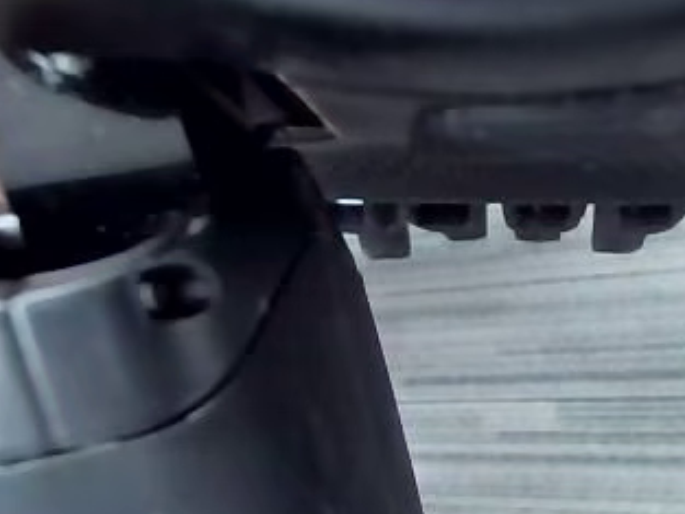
Need depth of the surface at (659, 274) from the camera.
=> 52 cm
What's the z-distance of the surface at (176, 447) from the camera?
=> 6 cm
Is the distance from the camera to the surface at (524, 147) smaller than the distance from the camera to the surface at (607, 241)? (Y/N)
=> Y
camera-to-surface at (532, 480) minus camera-to-surface at (357, 202)?
=> 45 cm
Distance from the surface at (478, 469) to the surface at (176, 447)?
=> 56 cm
Tell me how far into the scene the surface at (478, 469) sits, measured from the camera.
=> 57 cm
